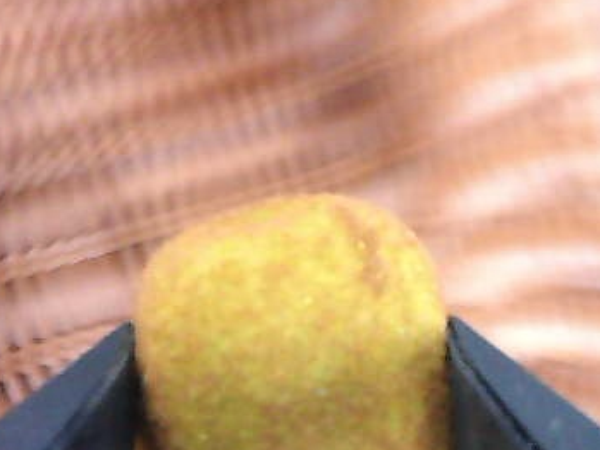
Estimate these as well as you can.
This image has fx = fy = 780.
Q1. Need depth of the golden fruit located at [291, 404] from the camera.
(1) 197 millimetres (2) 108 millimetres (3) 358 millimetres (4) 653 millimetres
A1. (2)

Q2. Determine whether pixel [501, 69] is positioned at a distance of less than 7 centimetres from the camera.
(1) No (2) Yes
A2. (1)

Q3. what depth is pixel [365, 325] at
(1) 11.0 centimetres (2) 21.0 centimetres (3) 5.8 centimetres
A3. (1)

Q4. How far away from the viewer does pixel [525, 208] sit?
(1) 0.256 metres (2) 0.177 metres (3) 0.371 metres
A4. (2)

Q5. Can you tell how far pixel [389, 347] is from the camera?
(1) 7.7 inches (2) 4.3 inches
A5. (2)

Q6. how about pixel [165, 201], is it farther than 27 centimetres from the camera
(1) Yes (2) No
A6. (2)

